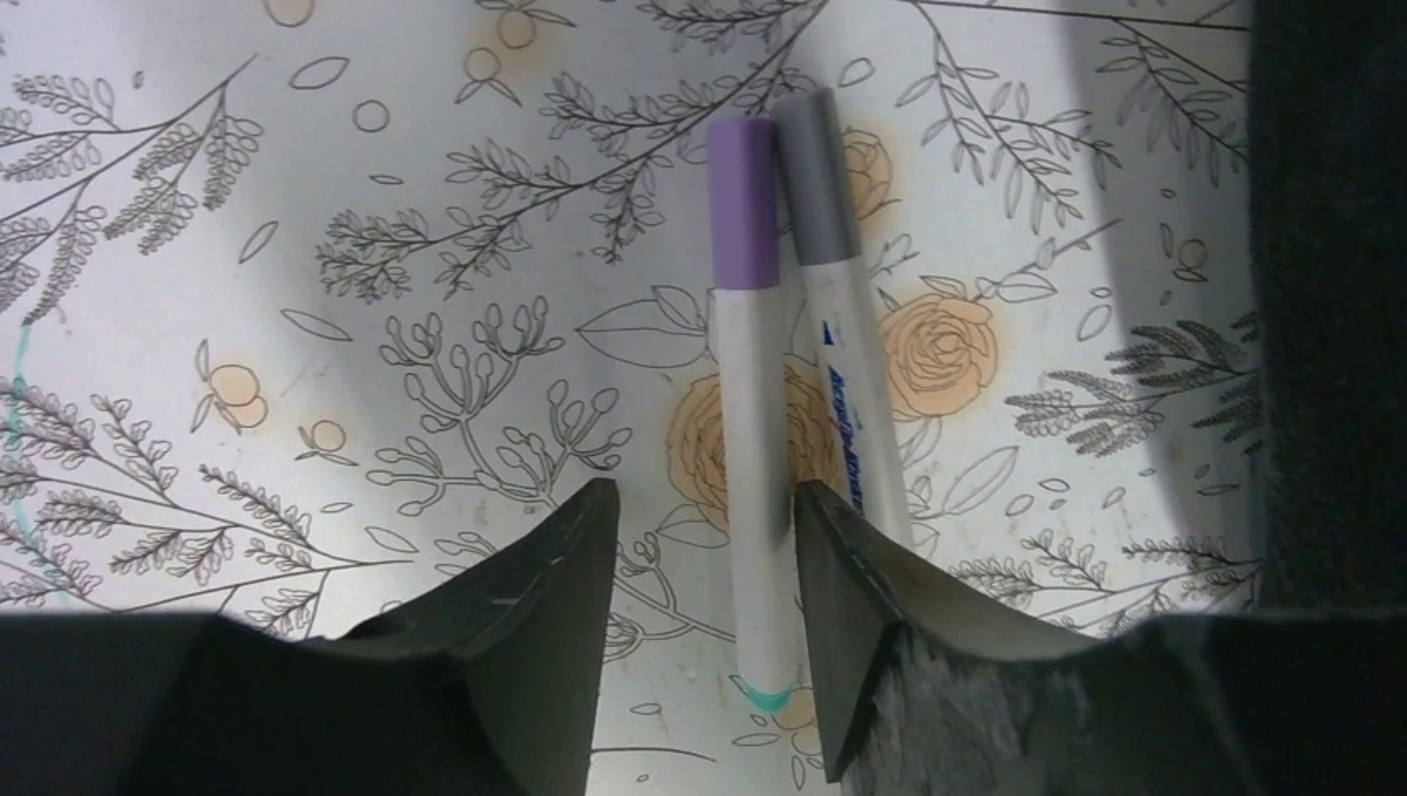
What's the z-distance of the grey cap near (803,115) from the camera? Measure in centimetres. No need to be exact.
13 centimetres
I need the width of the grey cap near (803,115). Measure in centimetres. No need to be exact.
1 centimetre
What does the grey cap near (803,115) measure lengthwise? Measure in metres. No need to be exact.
0.03 metres
